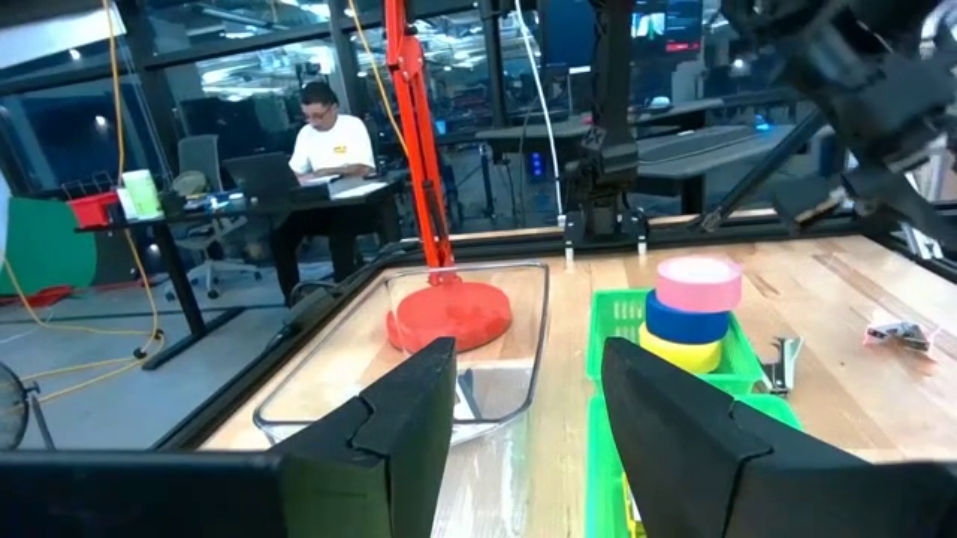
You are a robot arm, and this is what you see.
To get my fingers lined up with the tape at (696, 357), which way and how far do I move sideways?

6.0 in right

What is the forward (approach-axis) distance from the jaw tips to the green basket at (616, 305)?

13.2 in

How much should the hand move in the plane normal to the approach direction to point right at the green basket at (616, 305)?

4.7 in right; 5.2 in down

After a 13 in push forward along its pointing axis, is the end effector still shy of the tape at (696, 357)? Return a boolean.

False

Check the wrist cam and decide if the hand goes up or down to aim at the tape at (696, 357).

Down

